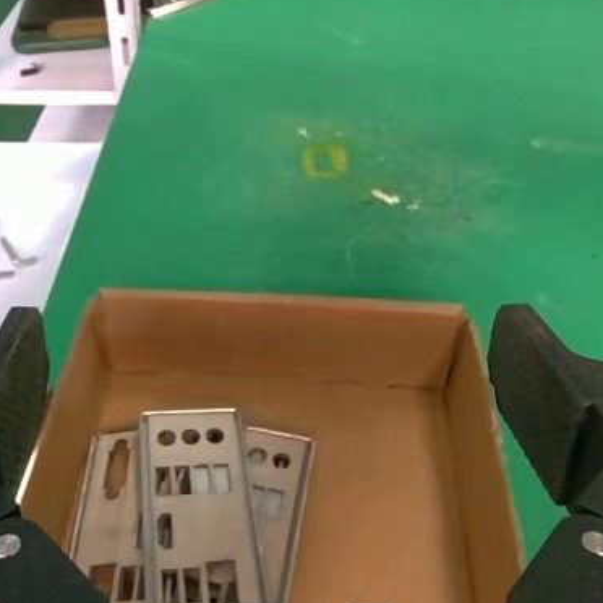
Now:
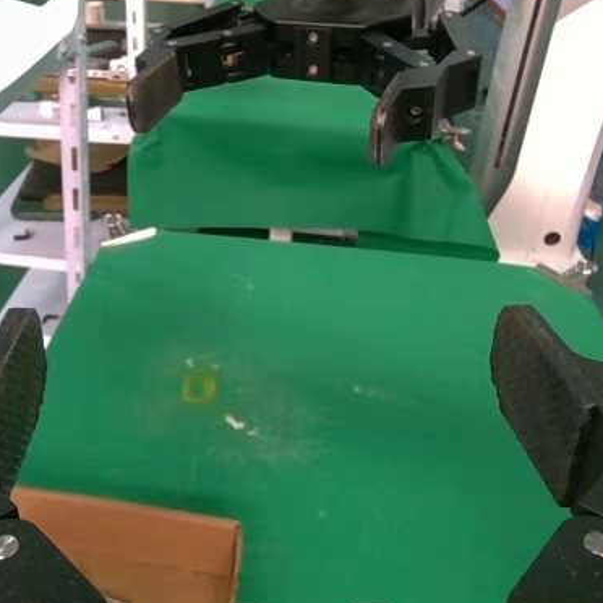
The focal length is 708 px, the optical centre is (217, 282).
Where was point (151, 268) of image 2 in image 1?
[220, 33]
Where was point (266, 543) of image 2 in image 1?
hidden
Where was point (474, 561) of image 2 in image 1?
out of view
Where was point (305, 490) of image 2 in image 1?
[509, 270]
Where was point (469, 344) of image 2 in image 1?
out of view
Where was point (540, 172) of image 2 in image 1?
out of view
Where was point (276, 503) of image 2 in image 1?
[475, 289]
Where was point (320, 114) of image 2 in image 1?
out of view
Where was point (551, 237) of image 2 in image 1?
out of view
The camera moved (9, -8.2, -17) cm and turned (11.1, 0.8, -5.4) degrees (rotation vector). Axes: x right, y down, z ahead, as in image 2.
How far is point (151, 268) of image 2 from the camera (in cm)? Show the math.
Same point in image 1: (220, 33)
Lens distortion: small
Corrected for the turn = (220, 33) rotated by (-11.1, -0.8, 5.4) degrees = (226, 180)
Shift in y = 180 - 268 = -88 px
Pixels from centre = 180 - 282 = -102 px
Depth = (focal length * move down - pixels from centre * move ahead) / shift = (708 * (-8.2) - (-102) * (-17)) / (-88) = (-5805.6 - 1734) / (-88) = -7539.6 / (-88) = 85.7 cm
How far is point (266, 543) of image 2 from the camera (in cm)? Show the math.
Same point in image 1: hidden, so can't triangulate
Depth by eye ~ 53.3 cm
